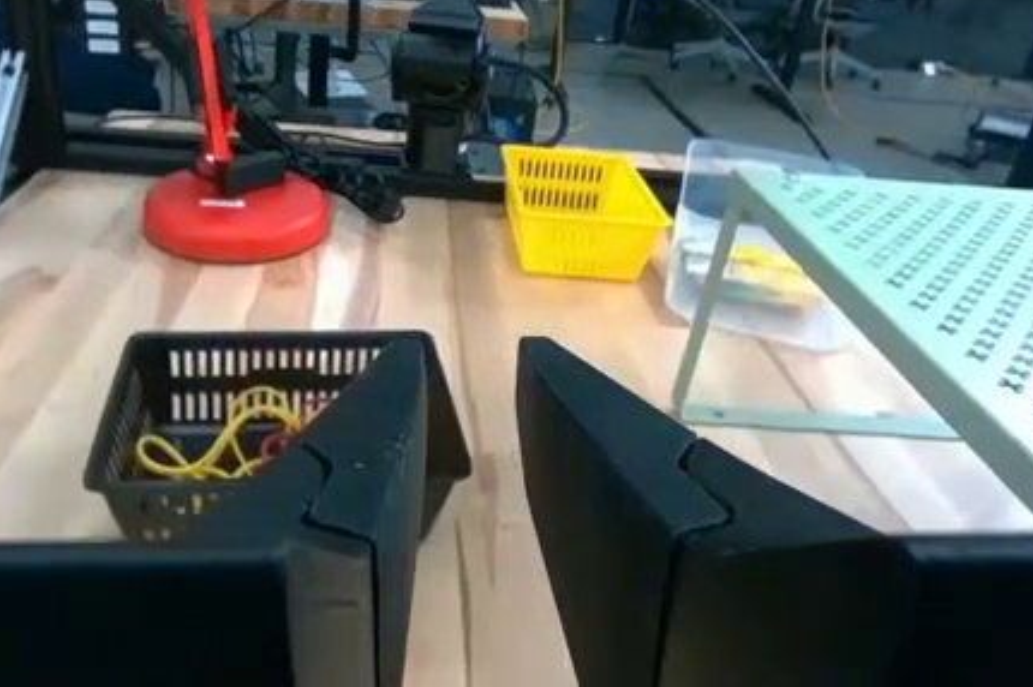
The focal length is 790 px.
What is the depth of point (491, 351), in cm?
50.7
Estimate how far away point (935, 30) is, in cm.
397.4
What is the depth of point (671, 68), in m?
4.379
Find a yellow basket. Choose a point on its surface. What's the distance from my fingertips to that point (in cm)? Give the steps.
Where the fingertips would meet: at (487, 383), depth: about 10.9 cm
Yellow basket: at (589, 219), depth: about 57.8 cm
Ahead = object depth - fingertip depth = 57.8 - 10.9 = 46.9 cm
Right of the fingertips: about 12.1 cm
Down from the fingertips: about -4.1 cm
Straight-line distance = sqrt(ahead^2 + right^2 + down^2) = sqrt(46.9^2 + 12.1^2 + (-4.1)^2) = 48.6 cm
